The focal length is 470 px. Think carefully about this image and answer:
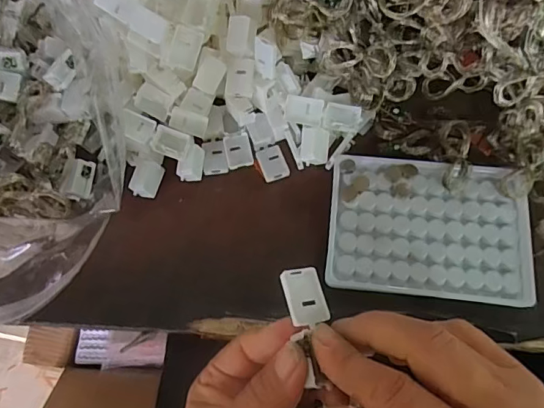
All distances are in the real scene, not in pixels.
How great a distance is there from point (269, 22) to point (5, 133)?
0.200m

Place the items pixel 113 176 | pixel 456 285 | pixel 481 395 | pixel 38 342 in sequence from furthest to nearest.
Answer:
pixel 38 342 > pixel 113 176 > pixel 456 285 > pixel 481 395

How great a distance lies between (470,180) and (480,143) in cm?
2.8

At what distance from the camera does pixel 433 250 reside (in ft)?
1.011

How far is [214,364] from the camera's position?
25.5cm

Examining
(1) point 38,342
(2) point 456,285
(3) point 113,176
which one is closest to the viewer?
(2) point 456,285

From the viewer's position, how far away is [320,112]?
1.119 ft

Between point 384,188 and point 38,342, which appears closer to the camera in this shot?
point 384,188

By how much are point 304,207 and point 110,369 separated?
62.3cm

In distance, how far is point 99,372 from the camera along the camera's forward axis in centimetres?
80.7

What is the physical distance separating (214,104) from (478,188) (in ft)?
0.662

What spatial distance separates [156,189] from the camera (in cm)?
35.1

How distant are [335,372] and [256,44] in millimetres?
226

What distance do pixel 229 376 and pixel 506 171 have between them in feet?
0.746

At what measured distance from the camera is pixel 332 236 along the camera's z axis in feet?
1.034

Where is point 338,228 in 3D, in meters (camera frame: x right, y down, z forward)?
(0.046, 0.016, 0.319)

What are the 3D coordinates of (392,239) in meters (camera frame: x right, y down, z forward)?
(0.080, 0.023, 0.313)

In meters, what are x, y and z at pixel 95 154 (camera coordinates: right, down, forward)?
(-0.126, -0.035, 0.334)

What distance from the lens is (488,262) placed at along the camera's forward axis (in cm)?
30.4

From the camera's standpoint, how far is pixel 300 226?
343 millimetres

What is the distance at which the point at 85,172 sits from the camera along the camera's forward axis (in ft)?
1.081

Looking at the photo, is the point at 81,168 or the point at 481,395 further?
the point at 81,168

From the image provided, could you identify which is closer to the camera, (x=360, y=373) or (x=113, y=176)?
(x=360, y=373)
